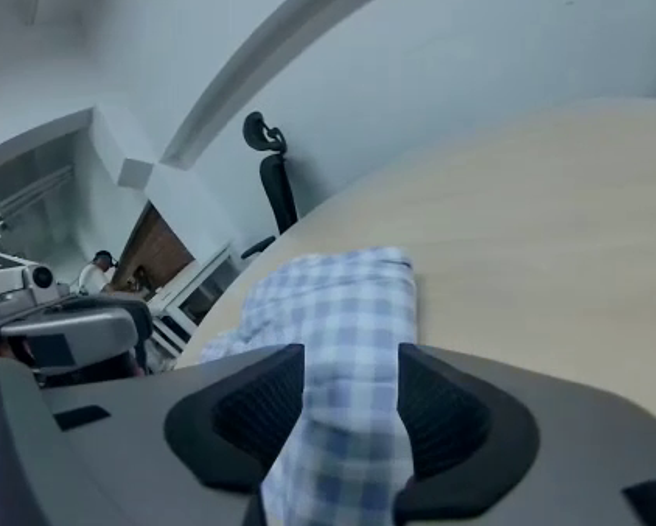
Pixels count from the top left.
<question>Would you say the point at <507, 273> lies more than 3 inches from where the camera is? True or false?</question>
<answer>true</answer>
<question>depth of the point at <334, 185>
Round it. Don't use digits.</question>
<answer>forty-six inches</answer>
<question>What's the camera's distance to the point at <212, 257>? Round it. Don't use digits.</question>
<answer>fifty-two inches</answer>
<question>Where along the depth axis is the point at <464, 237>, counting from the camera? Round it. Don't use digits.</question>
<answer>nine inches</answer>
<question>Can you tell me which is farther away, the point at <512, 215> or the point at <519, 265>?</question>
<answer>the point at <512, 215></answer>
<question>how far is the point at <330, 161> from the point at <519, 265> in real life
Round it. Don't use digits.</question>
<answer>forty-three inches</answer>
